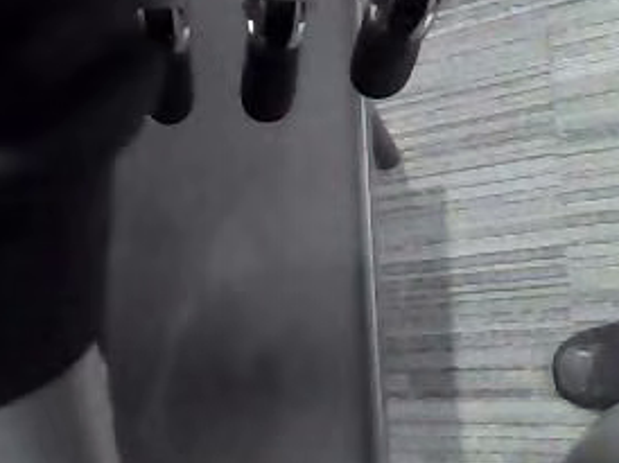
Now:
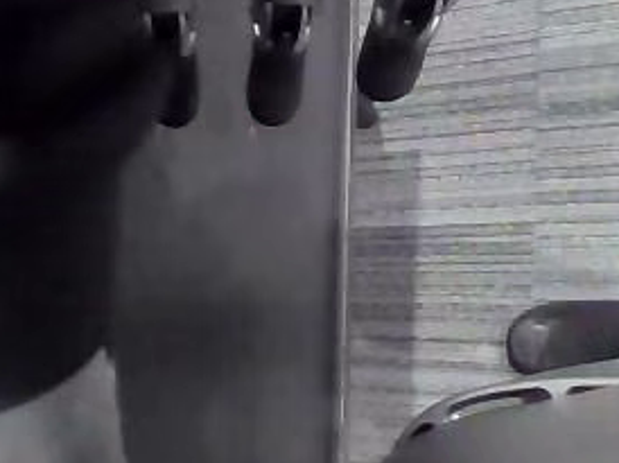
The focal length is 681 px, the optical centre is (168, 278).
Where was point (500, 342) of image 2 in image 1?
[544, 367]
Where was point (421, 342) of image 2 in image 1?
[462, 372]
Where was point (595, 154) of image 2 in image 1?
out of view
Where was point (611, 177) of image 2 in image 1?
out of view
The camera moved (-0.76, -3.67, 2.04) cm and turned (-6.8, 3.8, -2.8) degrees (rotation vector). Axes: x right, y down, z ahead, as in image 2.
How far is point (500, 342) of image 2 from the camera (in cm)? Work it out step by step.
Same point in image 1: (544, 367)
Lens distortion: small
Without the rotation = (544, 367) rotated by (6.8, -3.8, 2.8) degrees = (481, 300)
Shift in y = 300 - 342 = -42 px
Pixels from centre = 300 - 278 = 22 px
Depth = (focal length * move down - pixels from centre * move ahead) / shift = (681 * (-3.67) - 22 * 2.04) / (-42) = (-2499.27 - 44.88) / (-42) = -2544.15 / (-42) = 60.6 cm
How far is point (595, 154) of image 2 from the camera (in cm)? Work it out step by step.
Same point in image 1: out of view, so can't triangulate
Depth by eye ≈ 57.2 cm
